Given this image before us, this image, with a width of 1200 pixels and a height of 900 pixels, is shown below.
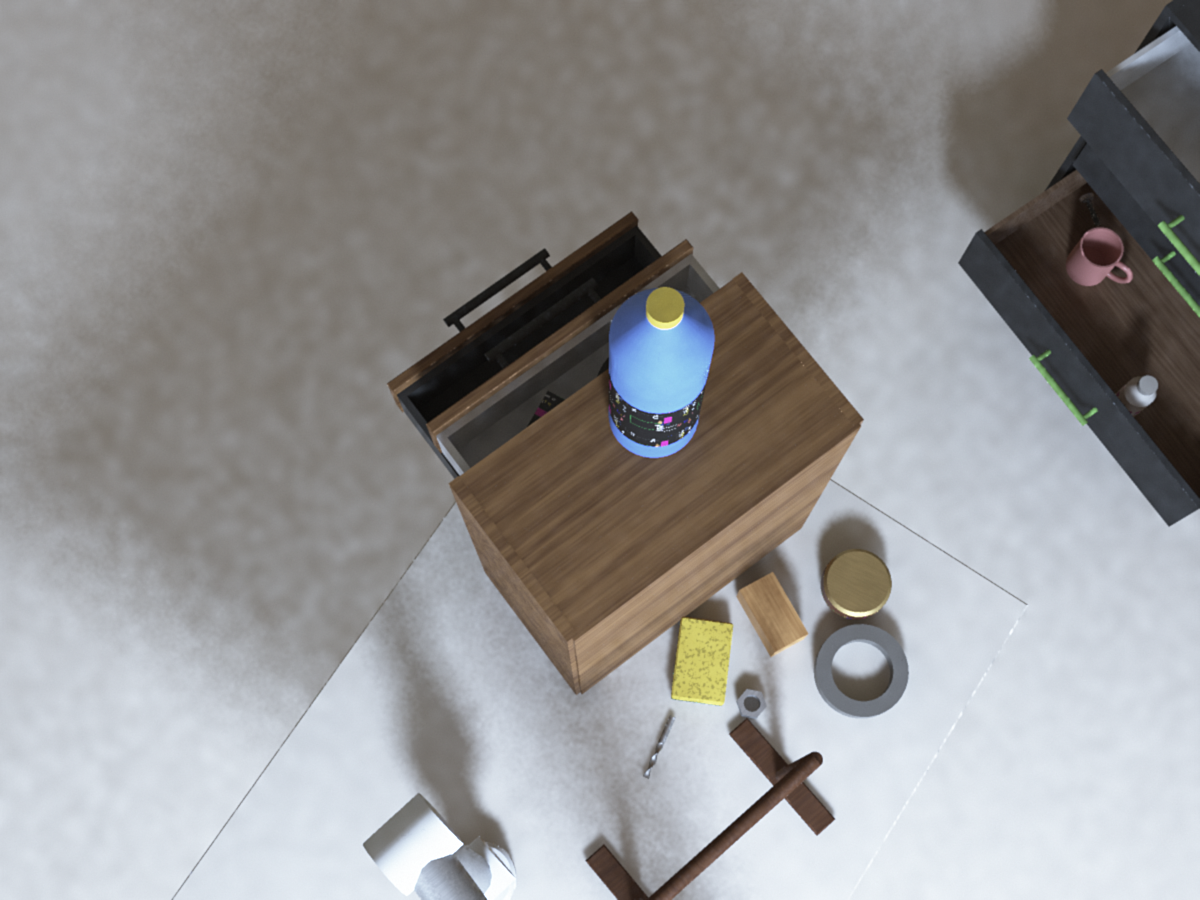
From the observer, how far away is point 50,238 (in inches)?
114.81

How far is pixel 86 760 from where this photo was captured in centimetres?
267.6

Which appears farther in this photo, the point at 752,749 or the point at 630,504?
the point at 752,749

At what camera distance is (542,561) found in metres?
1.510

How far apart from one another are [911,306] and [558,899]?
1.406 meters

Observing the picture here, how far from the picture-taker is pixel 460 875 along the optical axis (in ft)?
4.777

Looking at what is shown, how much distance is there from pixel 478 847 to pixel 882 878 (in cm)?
107.4

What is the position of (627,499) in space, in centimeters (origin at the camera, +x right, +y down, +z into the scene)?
(2.6, 4.8, 152.5)

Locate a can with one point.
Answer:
[856,584]

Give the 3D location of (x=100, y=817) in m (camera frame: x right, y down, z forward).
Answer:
(-0.837, 0.615, 2.652)

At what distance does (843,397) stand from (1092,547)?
4.533 feet

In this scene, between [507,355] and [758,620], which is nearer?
[507,355]

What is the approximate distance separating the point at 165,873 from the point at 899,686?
53.29 inches

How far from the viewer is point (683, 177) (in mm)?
2943

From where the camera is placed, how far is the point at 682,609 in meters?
1.892

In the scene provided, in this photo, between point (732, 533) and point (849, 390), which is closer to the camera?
point (732, 533)

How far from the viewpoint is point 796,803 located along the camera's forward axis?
1915 millimetres

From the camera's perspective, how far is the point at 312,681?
270.9 centimetres

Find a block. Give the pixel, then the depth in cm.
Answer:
[772, 614], 193.4 cm
